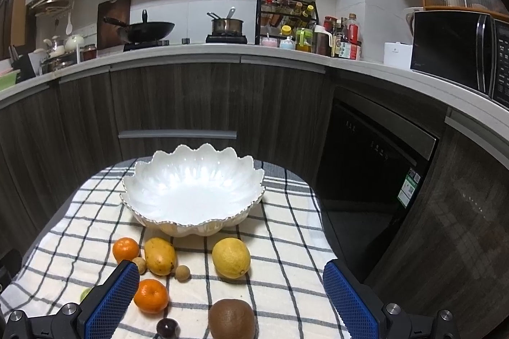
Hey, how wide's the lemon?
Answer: 5.3 centimeters
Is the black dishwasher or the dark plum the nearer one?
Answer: the dark plum
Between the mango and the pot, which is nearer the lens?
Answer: the mango
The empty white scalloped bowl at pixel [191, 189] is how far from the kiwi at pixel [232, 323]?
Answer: 33.2 centimeters
